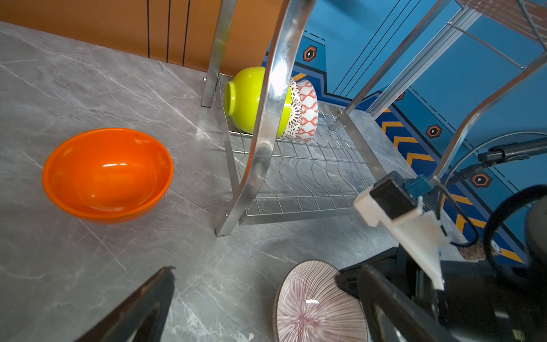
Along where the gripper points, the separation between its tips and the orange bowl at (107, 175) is 5.5 in.
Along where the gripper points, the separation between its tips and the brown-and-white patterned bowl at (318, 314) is 3.0 in.
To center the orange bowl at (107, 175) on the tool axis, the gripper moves 7.6 in left and 0.9 in down.
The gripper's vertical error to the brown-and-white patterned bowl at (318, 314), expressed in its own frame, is 7.0 in down.
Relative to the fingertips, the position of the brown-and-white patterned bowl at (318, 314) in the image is lower.
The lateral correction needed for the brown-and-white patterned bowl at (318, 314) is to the right.
